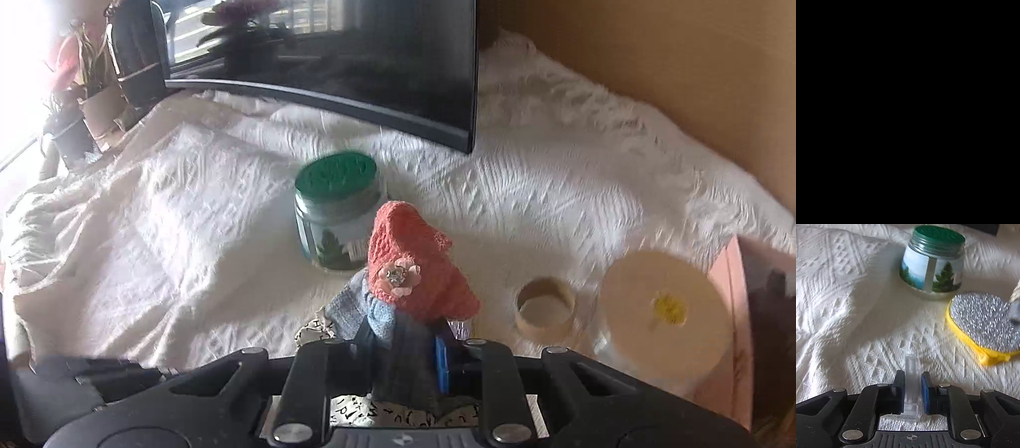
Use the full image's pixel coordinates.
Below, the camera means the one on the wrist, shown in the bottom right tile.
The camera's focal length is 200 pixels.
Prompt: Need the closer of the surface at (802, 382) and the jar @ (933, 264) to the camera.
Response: surface at (802, 382)

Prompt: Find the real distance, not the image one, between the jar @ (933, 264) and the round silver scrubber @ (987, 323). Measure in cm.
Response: 8.9

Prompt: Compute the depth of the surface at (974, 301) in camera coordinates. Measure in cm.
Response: 22.6

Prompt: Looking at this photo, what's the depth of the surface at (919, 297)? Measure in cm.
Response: 24.7

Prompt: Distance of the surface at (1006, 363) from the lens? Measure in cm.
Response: 19.5

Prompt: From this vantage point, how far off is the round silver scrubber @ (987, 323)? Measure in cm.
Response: 20.6

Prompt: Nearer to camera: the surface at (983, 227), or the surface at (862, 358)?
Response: surface at (862, 358)

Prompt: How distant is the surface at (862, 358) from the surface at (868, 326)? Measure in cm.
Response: 4.0

